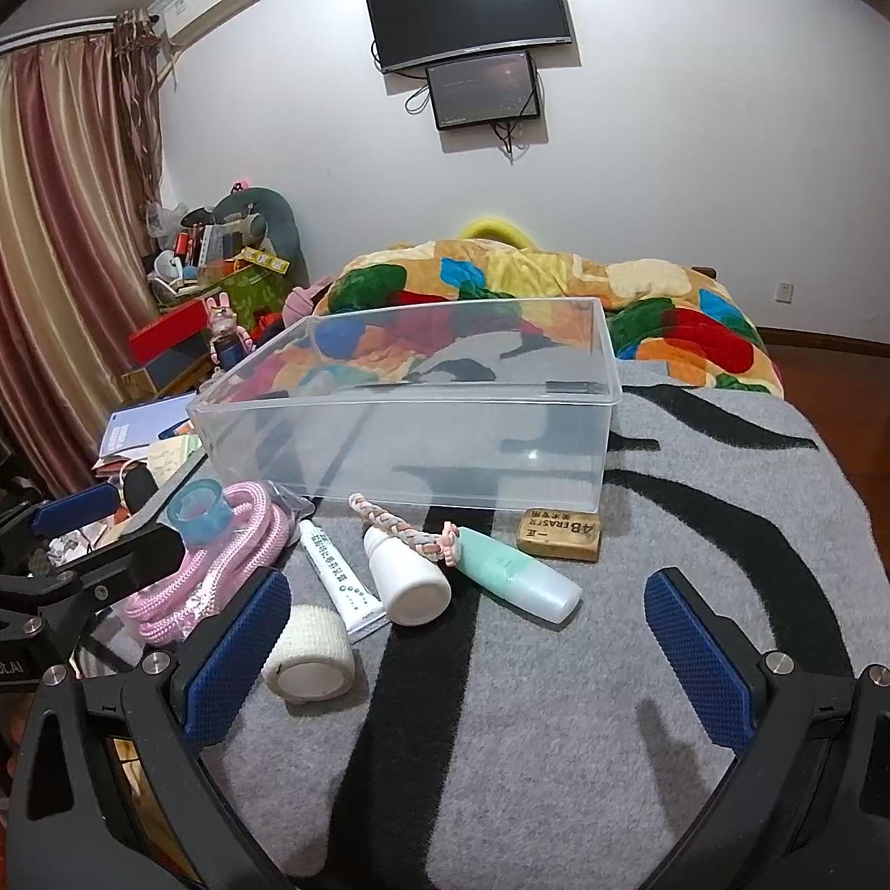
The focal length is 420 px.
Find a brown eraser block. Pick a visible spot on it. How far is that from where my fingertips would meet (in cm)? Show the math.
Where the fingertips would meet: at (467, 572), depth ≈ 12.9 cm
Brown eraser block: at (547, 532), depth ≈ 19.9 cm
Forward = object depth - fingertip depth = 19.9 - 12.9 = 7.0 cm
Right of the fingertips ≈ 3.9 cm
Down from the fingertips ≈ 0.1 cm
Total distance = √(forward² + right² + down²) = √(7.0² + 3.9² + 0.1²) = 8.0 cm
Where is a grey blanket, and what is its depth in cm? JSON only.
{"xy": [498, 749], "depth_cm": 12.6}
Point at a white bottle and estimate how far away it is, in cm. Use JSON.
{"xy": [413, 591], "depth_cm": 16.4}
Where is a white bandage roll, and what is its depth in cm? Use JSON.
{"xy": [311, 663], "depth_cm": 13.3}
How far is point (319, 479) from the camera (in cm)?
24.8
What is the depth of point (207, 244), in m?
1.48
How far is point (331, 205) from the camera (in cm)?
157.9
